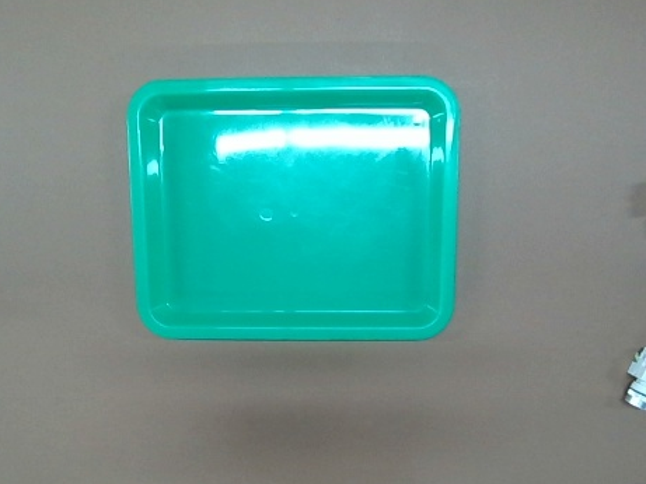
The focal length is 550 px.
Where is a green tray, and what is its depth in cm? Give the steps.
Pixel: (296, 207)
Opposite edges: (132, 209), (457, 209)
Size in pixels = 457 - 132 = 325 px
Real size ≈ 33.1 cm
Distance = focal length * real size / size in pixels = 550 * 33.1 / 325 = 56.0 cm
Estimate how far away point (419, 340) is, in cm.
56.9
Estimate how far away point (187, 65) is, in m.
0.559
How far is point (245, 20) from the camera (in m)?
0.549
